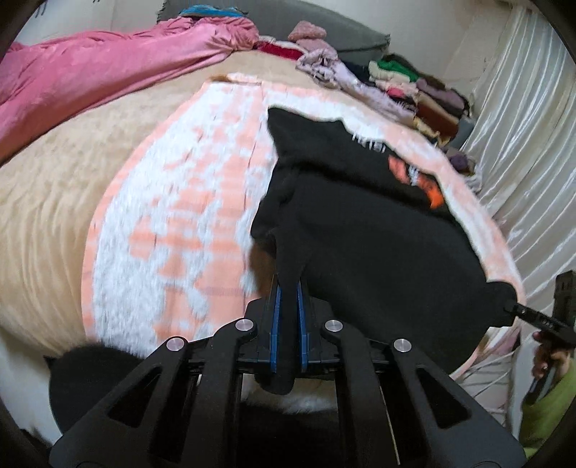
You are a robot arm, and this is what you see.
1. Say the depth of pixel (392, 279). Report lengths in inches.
Maybe 8.0 in.
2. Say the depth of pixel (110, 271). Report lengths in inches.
Maybe 5.4 in.
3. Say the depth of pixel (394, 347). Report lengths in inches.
Maybe 2.5 in.
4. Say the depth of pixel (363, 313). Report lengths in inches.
Maybe 6.3 in.
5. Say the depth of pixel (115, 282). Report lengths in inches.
Maybe 5.3 in.
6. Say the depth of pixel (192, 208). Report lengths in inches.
Maybe 7.7 in.
